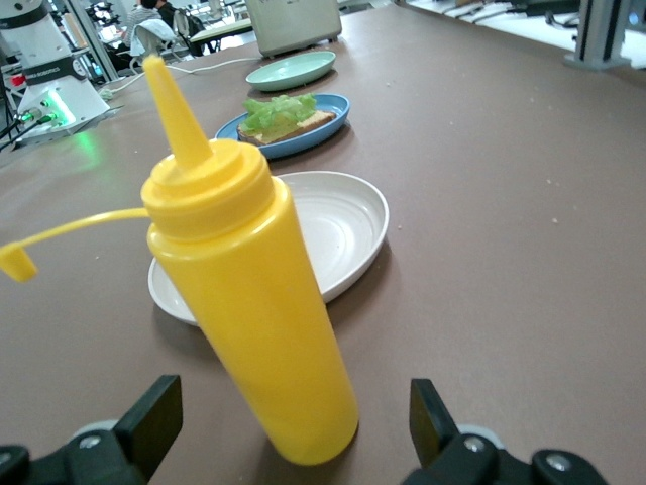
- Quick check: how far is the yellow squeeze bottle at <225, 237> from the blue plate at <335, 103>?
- approx. 52.4 cm
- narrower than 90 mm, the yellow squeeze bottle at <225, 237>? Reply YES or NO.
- YES
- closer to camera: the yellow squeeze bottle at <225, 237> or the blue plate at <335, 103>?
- the yellow squeeze bottle
